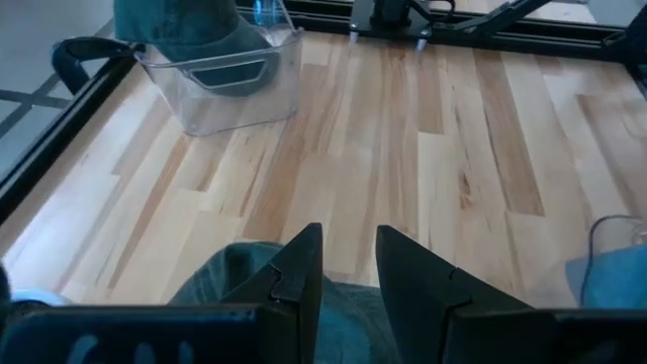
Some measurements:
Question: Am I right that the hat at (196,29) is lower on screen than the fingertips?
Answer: No

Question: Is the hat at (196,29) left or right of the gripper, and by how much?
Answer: Left by 14.5 cm

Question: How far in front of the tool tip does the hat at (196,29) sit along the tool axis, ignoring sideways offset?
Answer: Around 27.3 cm

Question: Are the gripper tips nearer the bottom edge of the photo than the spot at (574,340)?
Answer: No

